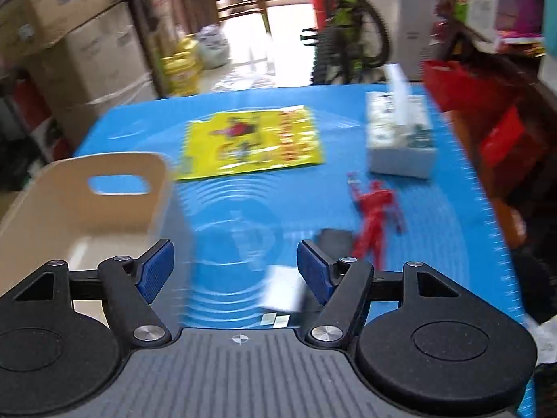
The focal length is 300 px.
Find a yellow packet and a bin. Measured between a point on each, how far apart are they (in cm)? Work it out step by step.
Yellow packet: at (253, 143), depth: about 45.2 cm
Bin: at (112, 208), depth: about 35.8 cm
Offset across the image: about 20.2 cm
Depth offset = 45.2 - 35.8 = 9.4 cm
Distance = sqrt(offset across the image^2 + depth offset^2) = sqrt(20.2^2 + 9.4^2) = 22.3 cm
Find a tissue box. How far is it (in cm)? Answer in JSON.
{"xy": [401, 145], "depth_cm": 33.0}
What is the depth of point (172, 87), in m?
1.489
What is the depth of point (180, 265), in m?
0.275
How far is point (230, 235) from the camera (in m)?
0.352
